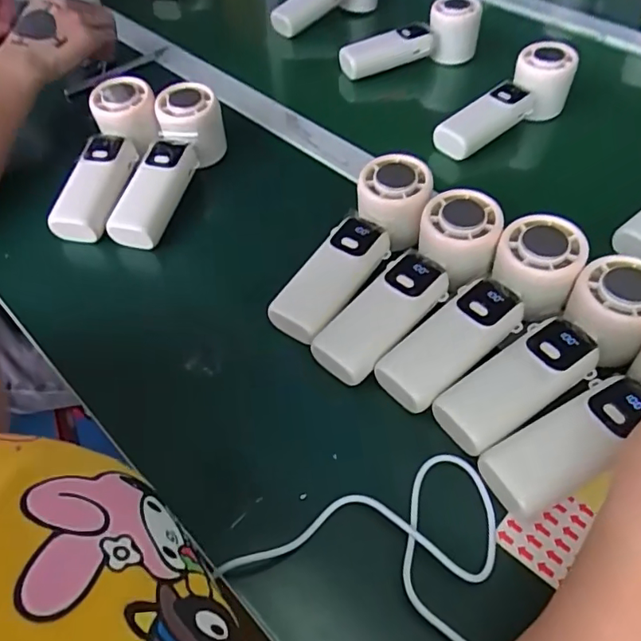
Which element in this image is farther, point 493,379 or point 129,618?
point 493,379

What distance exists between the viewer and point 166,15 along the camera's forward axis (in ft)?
2.67

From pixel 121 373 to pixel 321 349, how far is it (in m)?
0.14

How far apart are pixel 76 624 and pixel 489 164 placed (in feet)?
1.70

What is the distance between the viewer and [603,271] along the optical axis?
0.34 metres

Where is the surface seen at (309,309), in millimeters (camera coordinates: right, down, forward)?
(-8, -7, 363)

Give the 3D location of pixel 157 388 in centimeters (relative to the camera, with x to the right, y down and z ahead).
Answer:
(-10.9, 4.6, 34.8)

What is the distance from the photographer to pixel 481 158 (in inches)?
20.85

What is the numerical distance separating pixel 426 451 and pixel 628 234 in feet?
0.82

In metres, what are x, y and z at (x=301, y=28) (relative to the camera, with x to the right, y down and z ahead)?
(-0.025, -0.381, 0.710)

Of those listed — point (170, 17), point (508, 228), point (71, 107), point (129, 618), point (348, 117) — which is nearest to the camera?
point (129, 618)

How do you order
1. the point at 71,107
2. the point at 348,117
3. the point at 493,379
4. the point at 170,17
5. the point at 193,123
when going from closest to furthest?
the point at 493,379 → the point at 193,123 → the point at 71,107 → the point at 348,117 → the point at 170,17

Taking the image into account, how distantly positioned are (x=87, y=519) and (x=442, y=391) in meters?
0.21

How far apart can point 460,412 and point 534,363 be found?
0.186 feet

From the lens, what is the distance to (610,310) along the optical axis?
1.065 ft

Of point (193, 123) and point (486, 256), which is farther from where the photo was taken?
point (193, 123)

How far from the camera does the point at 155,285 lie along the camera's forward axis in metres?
0.46

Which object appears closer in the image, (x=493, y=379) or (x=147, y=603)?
(x=147, y=603)

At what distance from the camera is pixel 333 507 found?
0.29m

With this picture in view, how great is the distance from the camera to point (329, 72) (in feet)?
2.64

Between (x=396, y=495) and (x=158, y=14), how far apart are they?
840mm

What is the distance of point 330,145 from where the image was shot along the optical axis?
0.53 meters

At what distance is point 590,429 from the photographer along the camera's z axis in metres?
0.29
